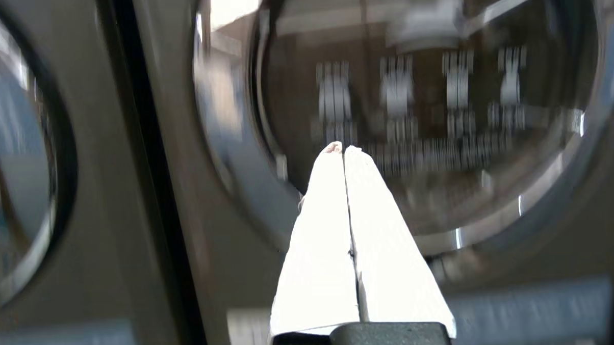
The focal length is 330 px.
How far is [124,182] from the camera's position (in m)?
0.43

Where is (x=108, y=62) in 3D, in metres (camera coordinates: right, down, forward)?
(-0.222, -0.123, 0.379)

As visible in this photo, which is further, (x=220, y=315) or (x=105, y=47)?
(x=220, y=315)

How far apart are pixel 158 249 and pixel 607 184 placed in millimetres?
637

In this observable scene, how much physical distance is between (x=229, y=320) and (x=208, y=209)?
0.547ft

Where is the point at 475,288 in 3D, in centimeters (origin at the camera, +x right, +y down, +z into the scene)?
(24.2, 16.7, 47.1)

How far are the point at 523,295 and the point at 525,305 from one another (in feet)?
0.06

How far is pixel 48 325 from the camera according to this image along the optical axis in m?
0.47

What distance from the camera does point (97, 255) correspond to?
1.485 feet

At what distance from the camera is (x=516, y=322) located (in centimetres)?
49.8

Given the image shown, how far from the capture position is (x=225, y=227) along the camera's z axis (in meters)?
0.46

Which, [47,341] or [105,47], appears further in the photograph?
[47,341]

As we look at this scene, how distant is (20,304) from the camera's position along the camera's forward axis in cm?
45.8

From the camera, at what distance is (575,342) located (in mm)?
516

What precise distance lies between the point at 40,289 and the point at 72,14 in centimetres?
36.1

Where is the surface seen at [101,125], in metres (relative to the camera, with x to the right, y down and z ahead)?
(-0.245, -0.056, 0.403)

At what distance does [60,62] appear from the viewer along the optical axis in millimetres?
373

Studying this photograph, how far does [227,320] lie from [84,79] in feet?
1.18

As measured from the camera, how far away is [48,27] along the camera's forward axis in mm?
361

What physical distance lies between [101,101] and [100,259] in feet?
0.71
